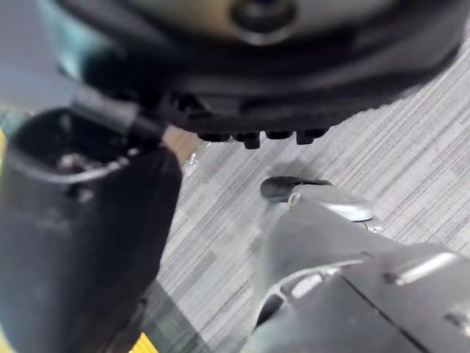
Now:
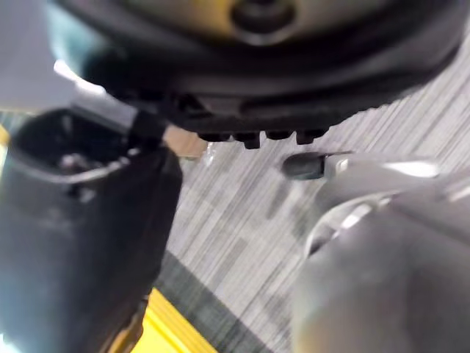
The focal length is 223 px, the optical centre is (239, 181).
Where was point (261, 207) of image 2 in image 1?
[235, 223]
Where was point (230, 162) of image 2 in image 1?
[211, 174]
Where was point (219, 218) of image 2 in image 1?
[192, 229]
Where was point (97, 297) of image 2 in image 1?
on the gripper
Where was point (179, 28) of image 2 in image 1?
on the gripper
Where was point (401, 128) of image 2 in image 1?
[375, 166]
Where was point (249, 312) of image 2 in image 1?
[209, 328]
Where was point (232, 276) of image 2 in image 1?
[197, 288]
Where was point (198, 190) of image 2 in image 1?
hidden
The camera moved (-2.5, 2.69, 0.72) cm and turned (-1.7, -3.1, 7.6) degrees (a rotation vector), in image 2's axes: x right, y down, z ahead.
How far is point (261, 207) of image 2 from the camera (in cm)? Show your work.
Same point in image 1: (235, 223)
Lens distortion: small
With the camera's turn undone = (235, 223) rotated by (1.7, 3.1, -7.6) degrees = (252, 216)
Parallax in x = 252 − 261 = -9 px, too small to triangulate
Depth by eye ≈ 64.2 cm
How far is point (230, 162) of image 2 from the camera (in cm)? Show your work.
Same point in image 1: (211, 174)
Lens distortion: small
With the camera's turn undone = (211, 174) rotated by (1.7, 3.1, -7.6) degrees = (222, 170)
Parallax in x = 222 − 230 = -8 px, too small to triangulate
Depth by eye ≈ 66.0 cm
